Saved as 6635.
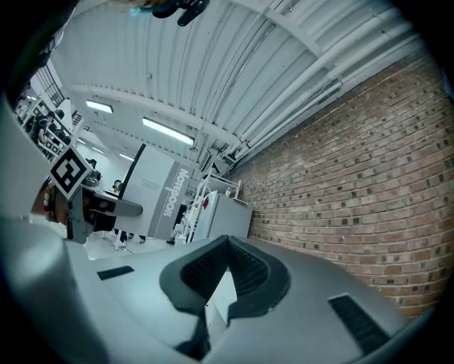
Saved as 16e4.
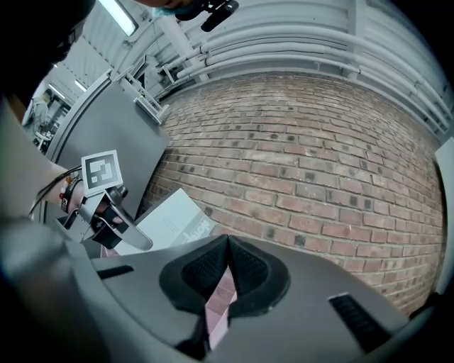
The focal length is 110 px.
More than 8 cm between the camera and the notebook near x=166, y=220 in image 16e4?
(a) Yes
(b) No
a
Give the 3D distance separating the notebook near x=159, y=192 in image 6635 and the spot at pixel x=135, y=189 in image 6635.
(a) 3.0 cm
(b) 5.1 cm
b
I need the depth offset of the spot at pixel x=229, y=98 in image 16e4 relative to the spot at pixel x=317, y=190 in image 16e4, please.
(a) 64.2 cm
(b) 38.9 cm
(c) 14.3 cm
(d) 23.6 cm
b
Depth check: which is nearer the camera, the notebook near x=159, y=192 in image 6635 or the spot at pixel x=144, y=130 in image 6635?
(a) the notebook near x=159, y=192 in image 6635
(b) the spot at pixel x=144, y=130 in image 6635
a
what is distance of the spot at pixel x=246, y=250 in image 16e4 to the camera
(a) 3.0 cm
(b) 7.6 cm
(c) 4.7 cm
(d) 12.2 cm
b
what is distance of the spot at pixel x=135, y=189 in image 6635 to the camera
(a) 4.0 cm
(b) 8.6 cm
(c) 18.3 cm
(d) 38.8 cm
c
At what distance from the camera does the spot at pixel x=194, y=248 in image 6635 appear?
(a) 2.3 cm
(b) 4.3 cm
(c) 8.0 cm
c
